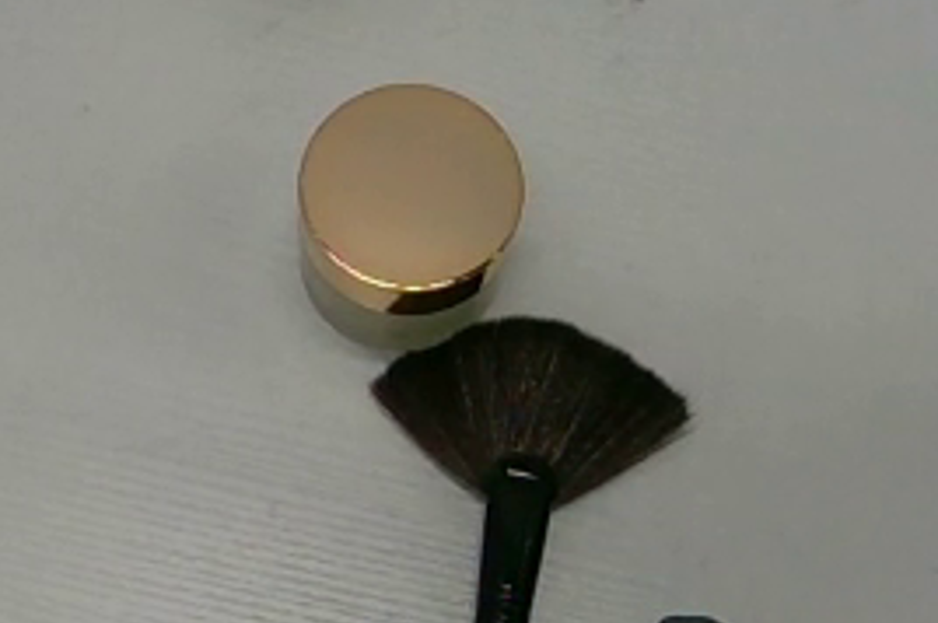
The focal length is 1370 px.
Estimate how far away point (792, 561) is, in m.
0.352
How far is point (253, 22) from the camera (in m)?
0.391
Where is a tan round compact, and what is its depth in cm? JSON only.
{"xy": [414, 180], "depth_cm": 33.0}
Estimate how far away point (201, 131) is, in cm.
38.4
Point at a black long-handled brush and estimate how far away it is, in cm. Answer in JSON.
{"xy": [530, 411], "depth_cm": 35.3}
